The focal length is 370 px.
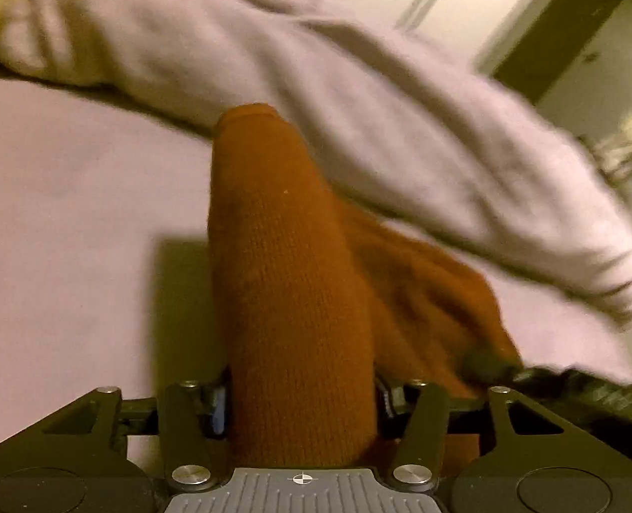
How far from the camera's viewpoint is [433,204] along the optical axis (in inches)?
15.46

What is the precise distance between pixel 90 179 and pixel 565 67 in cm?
355.7

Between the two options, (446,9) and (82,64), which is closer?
(82,64)

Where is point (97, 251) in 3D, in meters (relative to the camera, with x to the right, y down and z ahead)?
(-0.140, -0.005, 0.212)

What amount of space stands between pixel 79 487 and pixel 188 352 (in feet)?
0.526

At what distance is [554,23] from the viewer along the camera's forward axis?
2.599m

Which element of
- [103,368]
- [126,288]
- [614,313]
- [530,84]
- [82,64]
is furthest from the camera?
[530,84]

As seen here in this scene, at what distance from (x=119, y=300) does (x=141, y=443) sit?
9.1cm

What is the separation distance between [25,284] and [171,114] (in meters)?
0.232

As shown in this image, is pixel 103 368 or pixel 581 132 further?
pixel 581 132

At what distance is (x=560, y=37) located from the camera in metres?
2.497

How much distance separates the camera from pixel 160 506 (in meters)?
0.049

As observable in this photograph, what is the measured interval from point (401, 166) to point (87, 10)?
1.194ft

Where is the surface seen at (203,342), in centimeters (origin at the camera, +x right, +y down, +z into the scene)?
(-6.7, 5.1, 21.2)

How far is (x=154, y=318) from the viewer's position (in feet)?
0.674

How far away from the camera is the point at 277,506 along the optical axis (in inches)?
2.05

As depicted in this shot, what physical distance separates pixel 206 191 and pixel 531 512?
297mm

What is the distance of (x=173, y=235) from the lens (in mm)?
251

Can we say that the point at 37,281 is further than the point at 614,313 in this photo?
No

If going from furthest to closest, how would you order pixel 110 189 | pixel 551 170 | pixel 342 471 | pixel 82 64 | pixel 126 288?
pixel 551 170 → pixel 82 64 → pixel 110 189 → pixel 126 288 → pixel 342 471

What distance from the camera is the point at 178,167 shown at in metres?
0.297

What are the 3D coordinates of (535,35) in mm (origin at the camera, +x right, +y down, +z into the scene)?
(2247, -2271, 2830)

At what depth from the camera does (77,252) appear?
0.671ft
